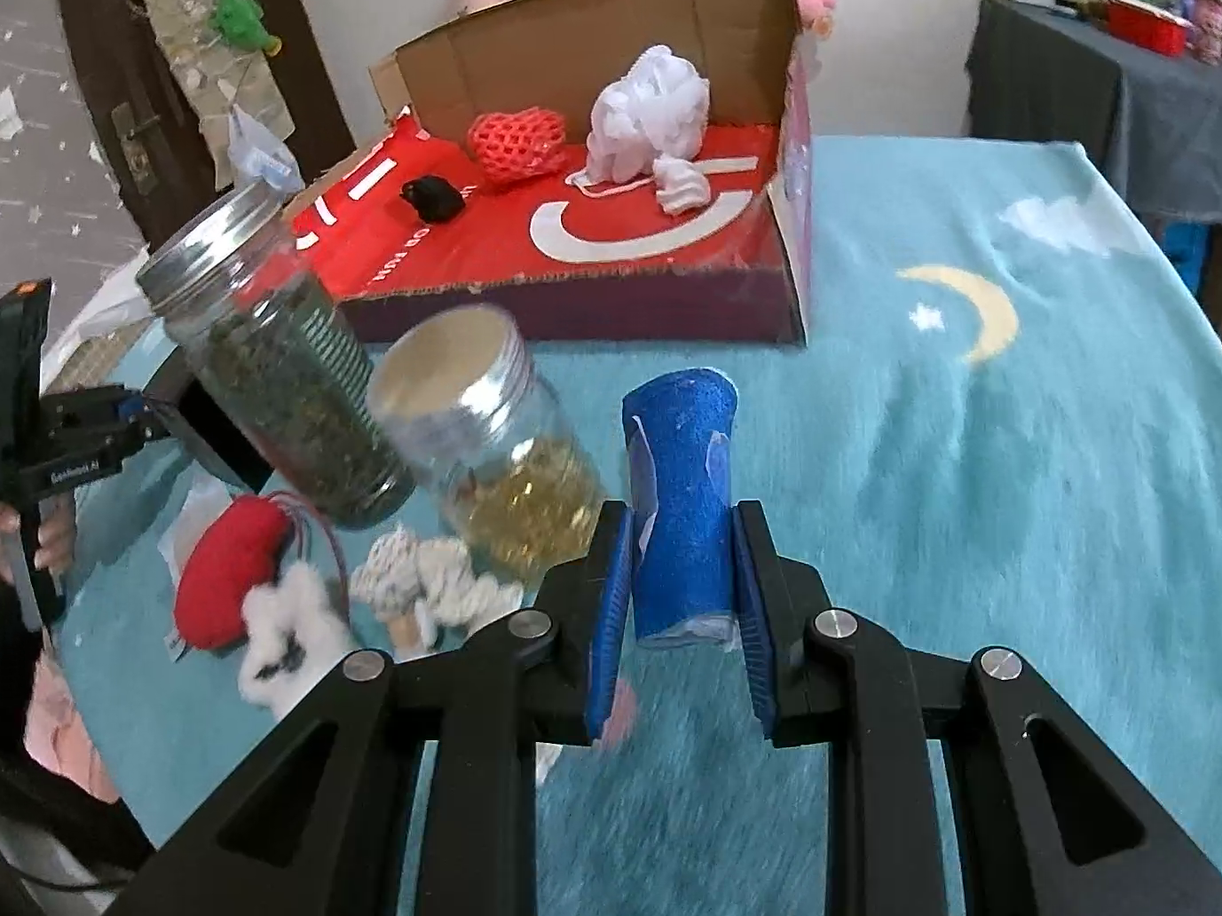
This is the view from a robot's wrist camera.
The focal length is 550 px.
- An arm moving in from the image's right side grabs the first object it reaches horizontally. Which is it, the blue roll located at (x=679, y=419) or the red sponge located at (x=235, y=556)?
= the blue roll
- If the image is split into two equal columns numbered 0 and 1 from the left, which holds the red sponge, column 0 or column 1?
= column 0
